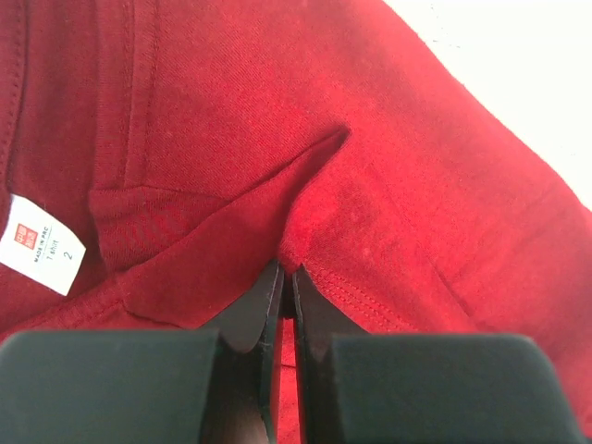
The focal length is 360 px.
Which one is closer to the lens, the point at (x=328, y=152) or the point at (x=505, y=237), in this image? point at (x=328, y=152)
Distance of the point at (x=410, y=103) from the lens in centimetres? 13.7
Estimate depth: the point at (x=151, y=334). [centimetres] 3.3
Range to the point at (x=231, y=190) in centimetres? 12.6
